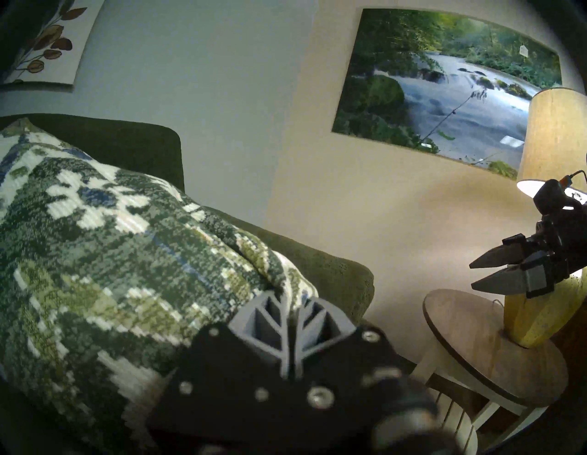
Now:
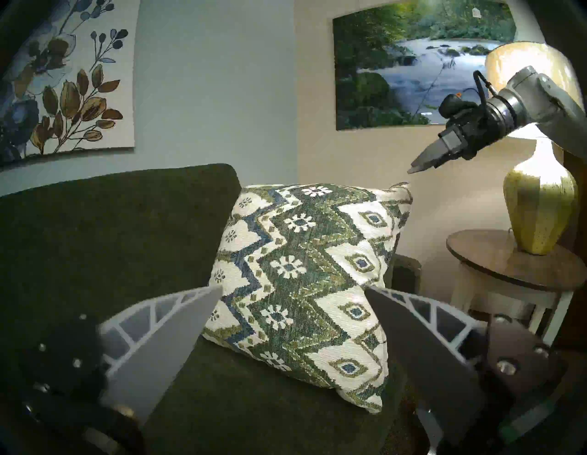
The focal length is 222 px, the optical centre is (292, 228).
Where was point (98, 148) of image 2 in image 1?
[36, 81]
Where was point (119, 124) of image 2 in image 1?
[65, 56]
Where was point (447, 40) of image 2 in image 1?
[484, 67]
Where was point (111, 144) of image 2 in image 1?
[48, 77]
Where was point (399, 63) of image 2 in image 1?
[423, 76]
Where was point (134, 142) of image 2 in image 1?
[74, 79]
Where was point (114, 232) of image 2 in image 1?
out of view
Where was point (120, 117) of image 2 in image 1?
[69, 47]
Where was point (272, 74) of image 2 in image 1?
[277, 46]
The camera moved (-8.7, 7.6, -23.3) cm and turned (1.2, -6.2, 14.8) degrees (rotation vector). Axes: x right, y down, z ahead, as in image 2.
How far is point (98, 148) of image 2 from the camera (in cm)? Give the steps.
In image 1: (36, 81)
Lens distortion: too large to triangulate
Depth: about 71.5 cm
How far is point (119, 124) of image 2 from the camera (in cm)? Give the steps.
In image 1: (65, 56)
Lens distortion: too large to triangulate
Depth: about 75.9 cm
